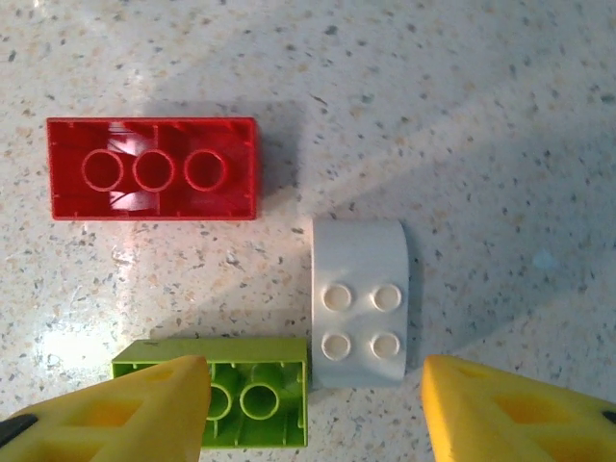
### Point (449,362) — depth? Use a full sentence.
From the viewpoint of this photo, point (449,362) is 83 mm away.

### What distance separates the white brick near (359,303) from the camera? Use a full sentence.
The z-distance from the camera to the white brick near (359,303) is 123 mm.

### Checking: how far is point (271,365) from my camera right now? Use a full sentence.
Looking through the camera, point (271,365) is about 130 mm away.

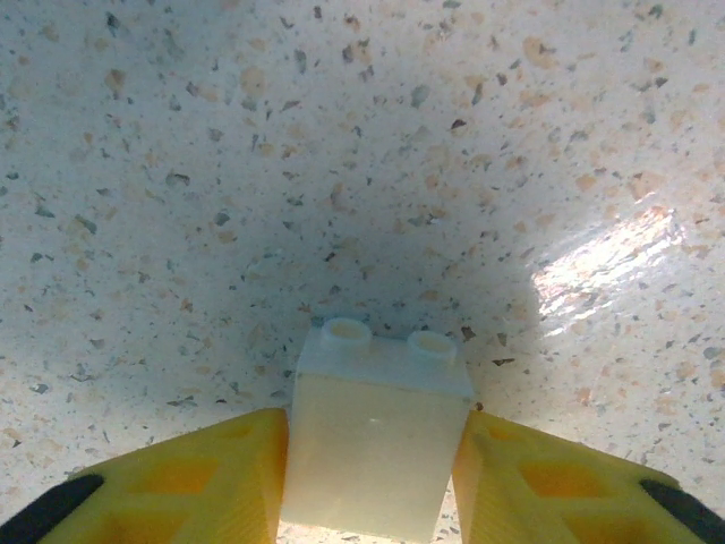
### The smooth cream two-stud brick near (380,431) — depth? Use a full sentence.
From the viewpoint of this photo, the smooth cream two-stud brick near (380,431) is 81 mm away.

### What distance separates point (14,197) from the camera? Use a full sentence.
The z-distance from the camera to point (14,197) is 85 mm.

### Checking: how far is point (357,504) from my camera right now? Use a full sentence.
Looking through the camera, point (357,504) is about 87 mm away.

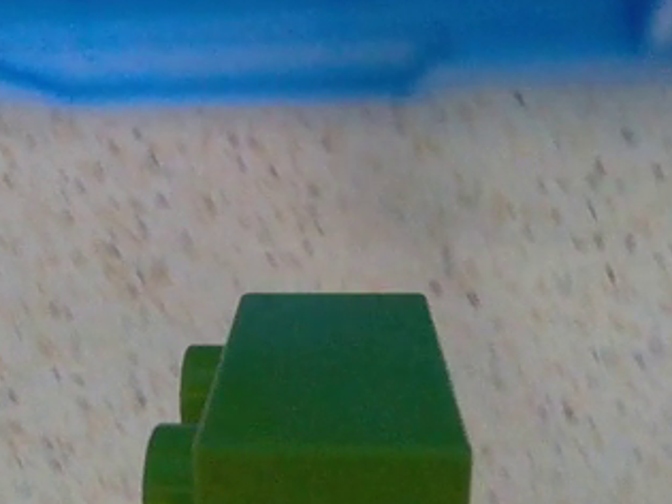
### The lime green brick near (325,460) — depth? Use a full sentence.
From the viewpoint of this photo, the lime green brick near (325,460) is 61 mm away.

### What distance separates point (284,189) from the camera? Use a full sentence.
The z-distance from the camera to point (284,189) is 184 mm.

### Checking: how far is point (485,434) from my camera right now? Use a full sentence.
Looking through the camera, point (485,434) is about 185 mm away.

